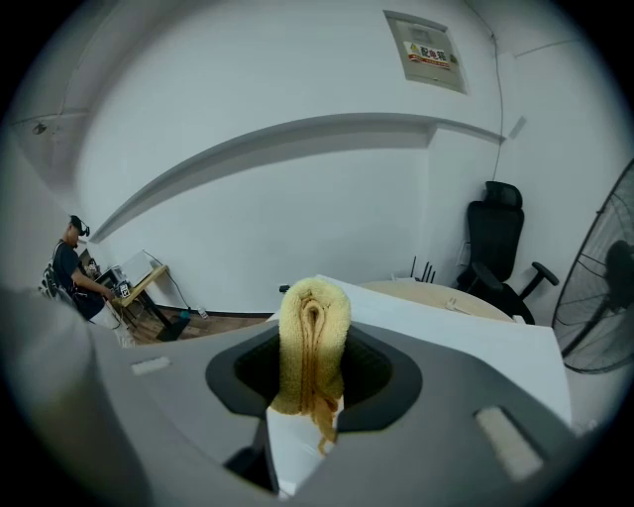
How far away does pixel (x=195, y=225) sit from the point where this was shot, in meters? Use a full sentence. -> The range from the camera to pixel (x=195, y=225) is 1.031 m.
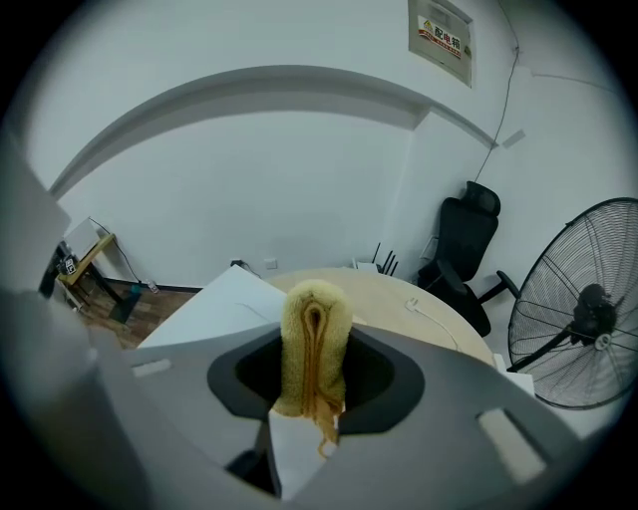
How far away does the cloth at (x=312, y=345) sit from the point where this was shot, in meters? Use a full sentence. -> The range from the camera to the cloth at (x=312, y=345) is 0.078 m.
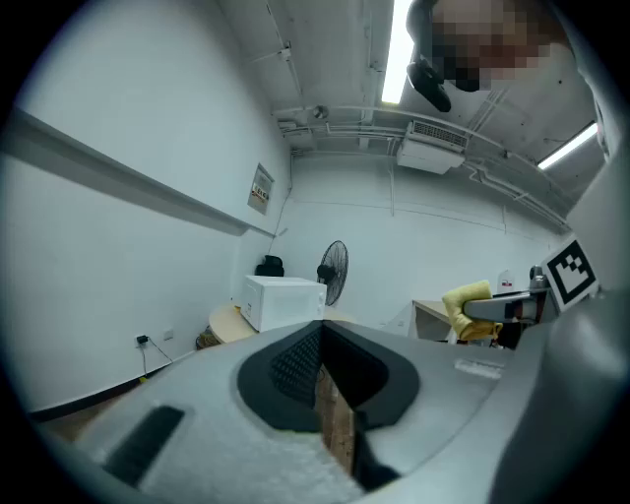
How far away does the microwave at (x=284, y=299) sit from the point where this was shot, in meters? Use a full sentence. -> The range from the camera to the microwave at (x=284, y=299) is 0.758 m.
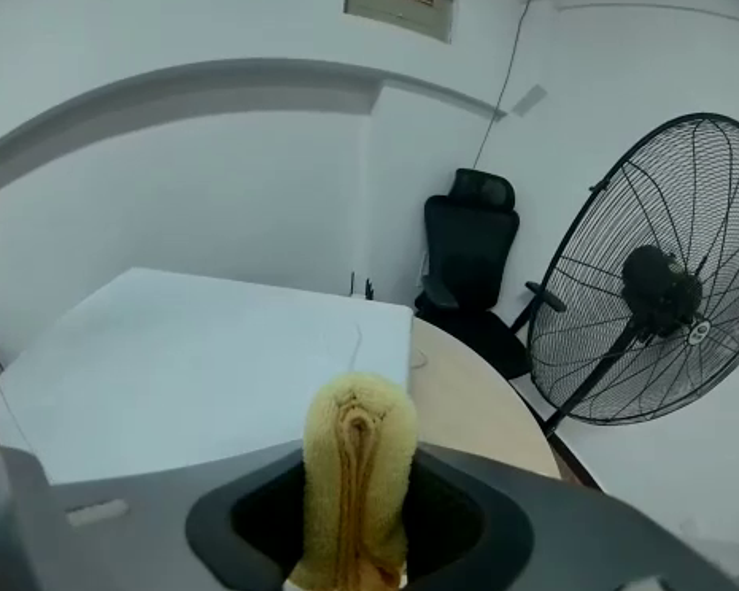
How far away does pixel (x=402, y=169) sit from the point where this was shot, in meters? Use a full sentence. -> The range from the camera to pixel (x=402, y=169) is 1.024 m.
